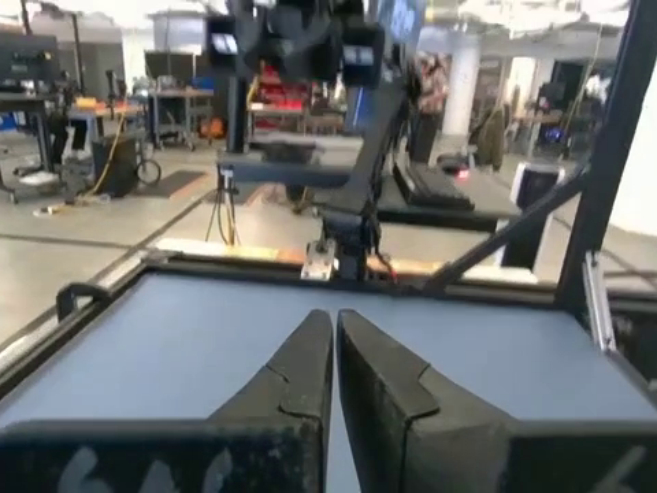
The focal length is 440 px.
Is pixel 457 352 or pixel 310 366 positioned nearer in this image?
pixel 310 366

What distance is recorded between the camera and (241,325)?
626 mm

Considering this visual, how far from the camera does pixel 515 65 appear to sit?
4.17m

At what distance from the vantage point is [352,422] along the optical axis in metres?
0.09

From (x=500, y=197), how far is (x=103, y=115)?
3956mm

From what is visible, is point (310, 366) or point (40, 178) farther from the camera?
point (40, 178)

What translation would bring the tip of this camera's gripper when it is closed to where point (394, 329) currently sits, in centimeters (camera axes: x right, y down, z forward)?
(9.3, 10.0, 53.9)

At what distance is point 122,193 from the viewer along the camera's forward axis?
4082 mm

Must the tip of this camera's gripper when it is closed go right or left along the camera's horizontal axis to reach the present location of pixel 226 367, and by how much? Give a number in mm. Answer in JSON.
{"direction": "left", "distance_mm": 126}

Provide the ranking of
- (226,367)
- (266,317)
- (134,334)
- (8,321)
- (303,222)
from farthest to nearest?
(303,222) > (8,321) > (266,317) > (134,334) > (226,367)

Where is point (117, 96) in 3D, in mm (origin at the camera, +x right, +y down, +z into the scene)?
(-2252, -1596, 4544)

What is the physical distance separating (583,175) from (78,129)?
14.930 ft

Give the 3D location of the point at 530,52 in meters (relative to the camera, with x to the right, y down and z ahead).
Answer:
(1.808, -1.744, 4.129)

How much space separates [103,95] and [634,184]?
16.541 feet

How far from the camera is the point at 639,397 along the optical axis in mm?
545

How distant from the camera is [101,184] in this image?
3907mm

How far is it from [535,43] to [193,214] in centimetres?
339.9

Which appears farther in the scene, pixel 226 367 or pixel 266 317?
pixel 266 317

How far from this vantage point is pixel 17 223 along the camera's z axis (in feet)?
10.71

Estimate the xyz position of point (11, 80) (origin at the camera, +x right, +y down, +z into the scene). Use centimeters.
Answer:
(-261.2, -137.4, 343.8)

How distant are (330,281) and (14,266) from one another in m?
2.69

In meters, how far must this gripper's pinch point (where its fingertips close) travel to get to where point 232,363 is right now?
0.46

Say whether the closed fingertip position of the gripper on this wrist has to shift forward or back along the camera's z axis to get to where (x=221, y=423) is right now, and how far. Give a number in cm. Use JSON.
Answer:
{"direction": "back", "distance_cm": 7.5}

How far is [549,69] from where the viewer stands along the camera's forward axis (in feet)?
13.65

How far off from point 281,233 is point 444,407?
10.530 feet

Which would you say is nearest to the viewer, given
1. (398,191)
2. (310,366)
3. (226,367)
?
(310,366)

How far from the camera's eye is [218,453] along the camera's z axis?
0.03 meters
